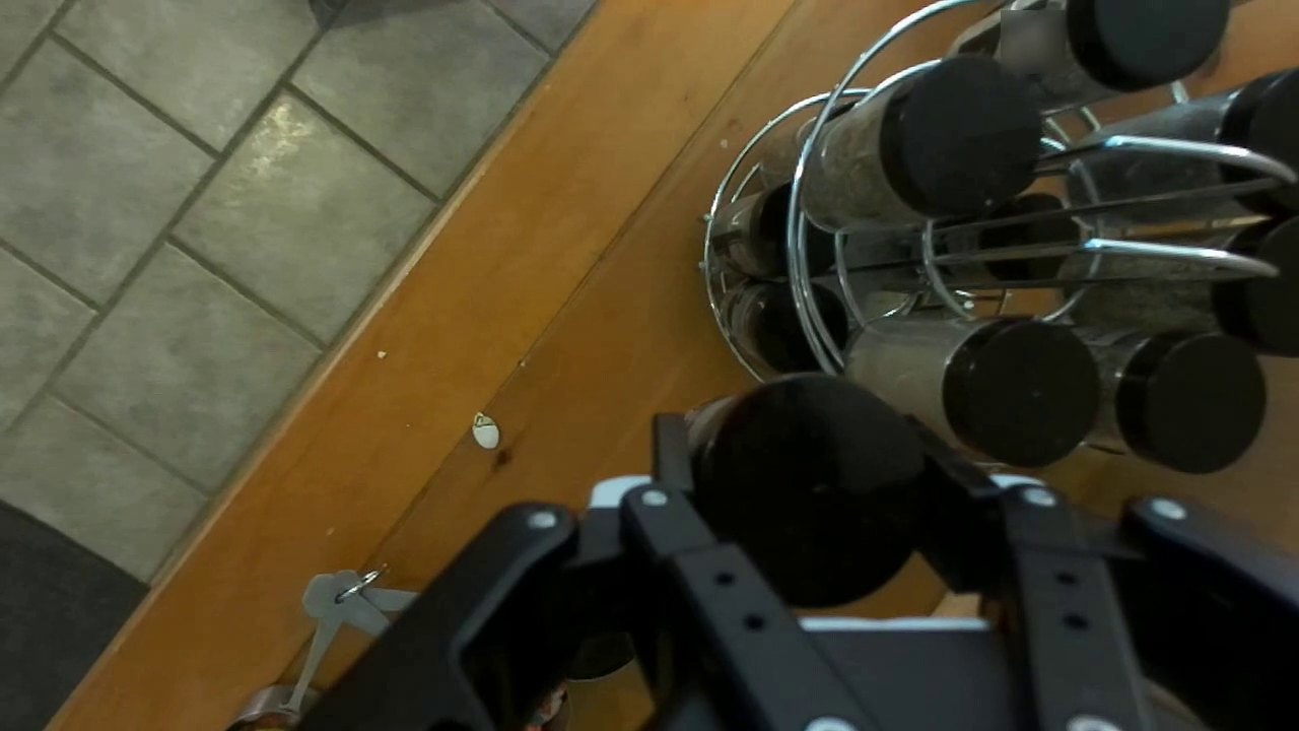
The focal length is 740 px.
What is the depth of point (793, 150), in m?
0.347
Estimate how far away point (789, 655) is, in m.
0.080
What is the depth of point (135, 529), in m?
1.199
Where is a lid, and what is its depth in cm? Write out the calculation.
Pixel: (812, 507)
Edges: (734, 397), (903, 565)
Apparent span = sqrt((903 - 734)**2 + (565 - 397)**2) = 238 px
Physical span ~ 4.5 cm
Depth = focal length * physical span / apparent span = 740 * 4.5 / 238 = 14.0 cm
